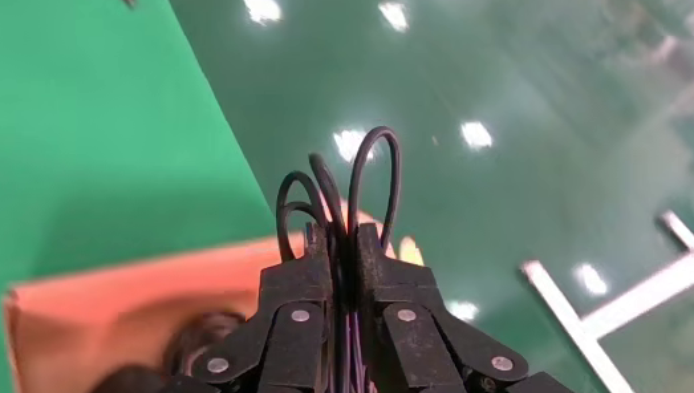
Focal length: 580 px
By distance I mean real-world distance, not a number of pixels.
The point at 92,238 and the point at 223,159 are 0.13 m apart.
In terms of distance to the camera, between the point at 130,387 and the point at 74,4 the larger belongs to the point at 74,4.
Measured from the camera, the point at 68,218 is 0.35 m away.
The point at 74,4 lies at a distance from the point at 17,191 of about 0.22 m.
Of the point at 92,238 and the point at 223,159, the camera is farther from the point at 223,159.
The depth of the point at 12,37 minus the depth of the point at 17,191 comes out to 0.08 m.
